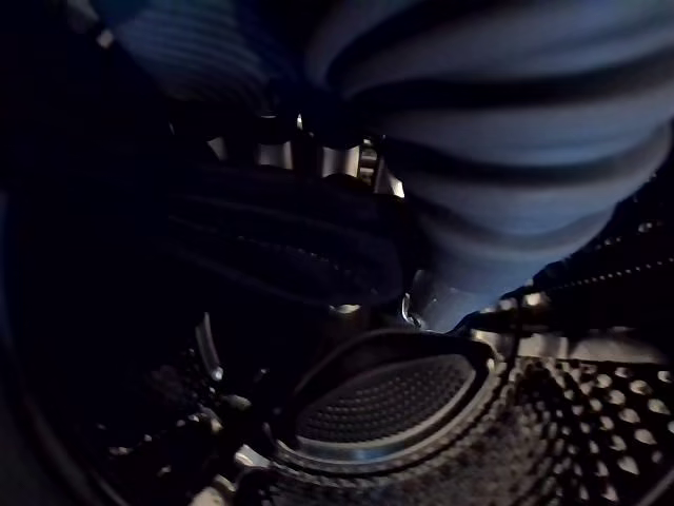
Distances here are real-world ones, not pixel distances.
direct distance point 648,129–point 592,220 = 1.1 inches
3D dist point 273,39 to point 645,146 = 3.3 inches
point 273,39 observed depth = 3.0 inches
